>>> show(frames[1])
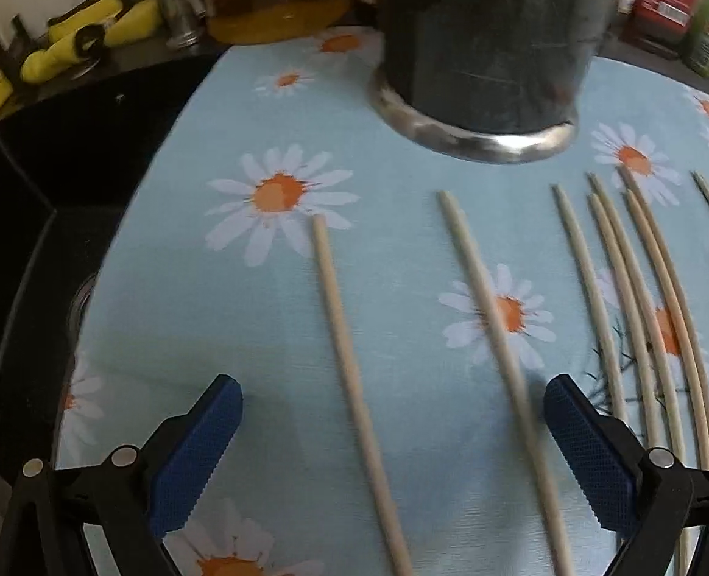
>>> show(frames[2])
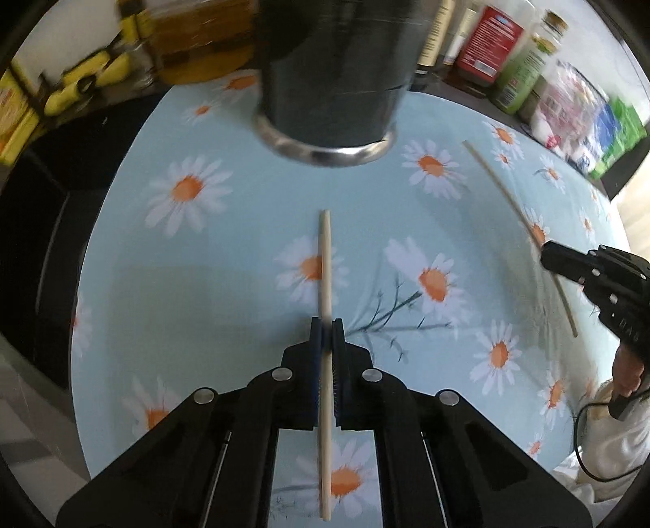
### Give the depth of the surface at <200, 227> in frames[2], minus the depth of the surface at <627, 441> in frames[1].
7 centimeters

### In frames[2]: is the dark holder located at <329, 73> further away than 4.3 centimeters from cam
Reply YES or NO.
YES

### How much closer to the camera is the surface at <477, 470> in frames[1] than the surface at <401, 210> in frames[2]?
6 centimeters

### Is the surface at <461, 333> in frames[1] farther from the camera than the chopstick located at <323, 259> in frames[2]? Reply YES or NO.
NO

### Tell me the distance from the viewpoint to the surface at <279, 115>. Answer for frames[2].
around 14 centimeters

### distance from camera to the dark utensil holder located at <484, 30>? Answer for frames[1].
around 11 centimeters

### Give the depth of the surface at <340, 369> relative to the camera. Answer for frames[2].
around 8 centimeters

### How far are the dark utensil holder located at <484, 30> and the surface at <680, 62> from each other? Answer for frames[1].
around 32 centimeters

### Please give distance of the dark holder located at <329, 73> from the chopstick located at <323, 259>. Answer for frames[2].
around 10 centimeters

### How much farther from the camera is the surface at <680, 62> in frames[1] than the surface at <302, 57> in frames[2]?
12 centimeters

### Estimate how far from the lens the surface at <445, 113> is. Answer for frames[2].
around 21 centimeters

